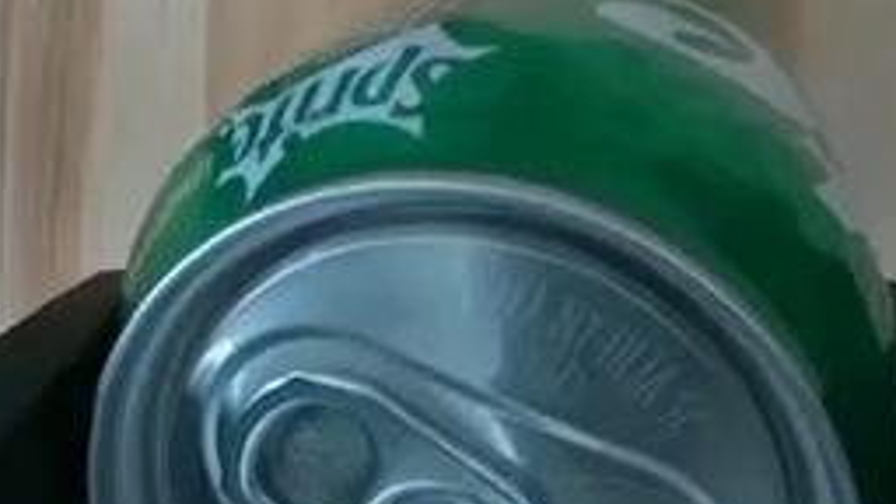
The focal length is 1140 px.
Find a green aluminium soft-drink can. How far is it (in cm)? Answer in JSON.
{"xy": [498, 453], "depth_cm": 7.8}
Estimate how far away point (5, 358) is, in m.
0.085
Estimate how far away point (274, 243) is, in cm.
7.8
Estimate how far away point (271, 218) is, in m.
0.077
